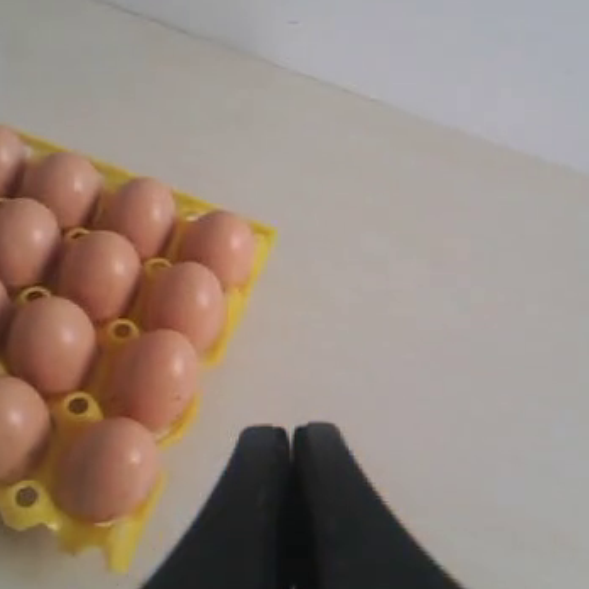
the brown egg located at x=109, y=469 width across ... 41 mm.
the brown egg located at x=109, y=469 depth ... 356 mm.
